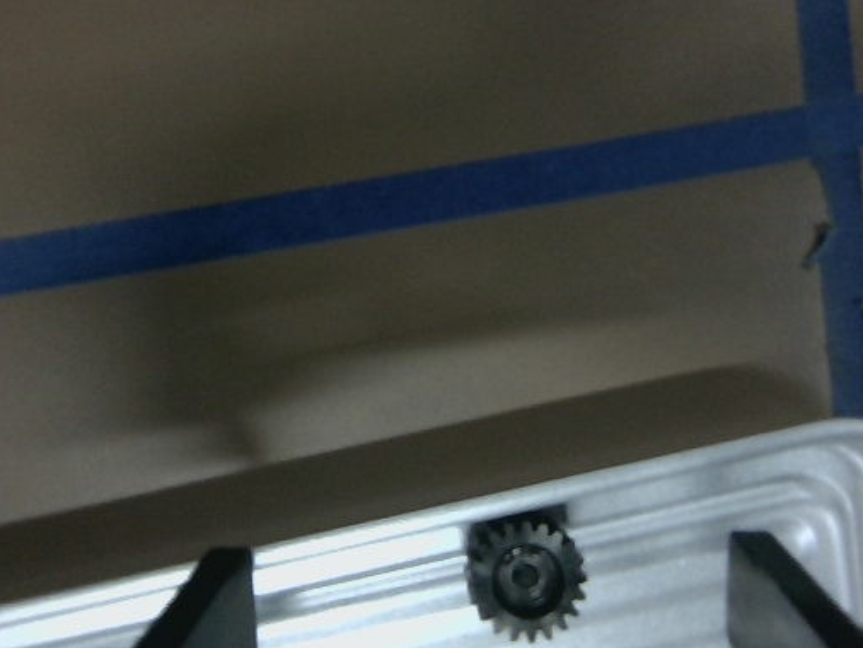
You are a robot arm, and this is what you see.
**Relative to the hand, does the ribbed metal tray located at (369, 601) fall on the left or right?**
Should be left.

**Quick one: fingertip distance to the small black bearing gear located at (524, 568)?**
I estimate 1.7 cm.

